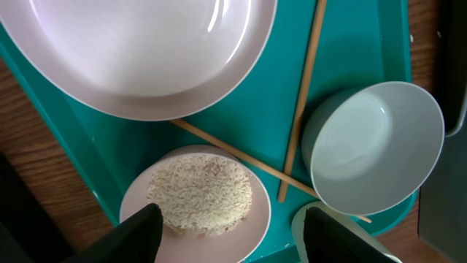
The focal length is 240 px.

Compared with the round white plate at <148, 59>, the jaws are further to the right in the image.
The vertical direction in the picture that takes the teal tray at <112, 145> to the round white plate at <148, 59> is up.
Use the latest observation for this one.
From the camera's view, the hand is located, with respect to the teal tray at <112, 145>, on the right.
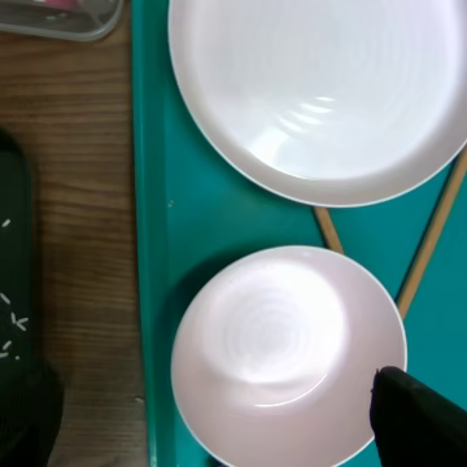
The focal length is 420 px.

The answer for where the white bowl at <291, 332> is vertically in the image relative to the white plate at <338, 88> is down.
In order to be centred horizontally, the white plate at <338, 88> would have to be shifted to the left.
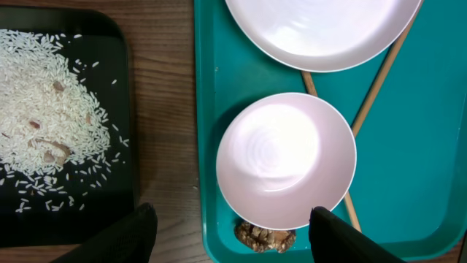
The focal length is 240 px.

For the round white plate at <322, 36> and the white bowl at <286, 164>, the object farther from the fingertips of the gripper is the round white plate.
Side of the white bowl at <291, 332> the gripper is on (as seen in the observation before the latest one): left
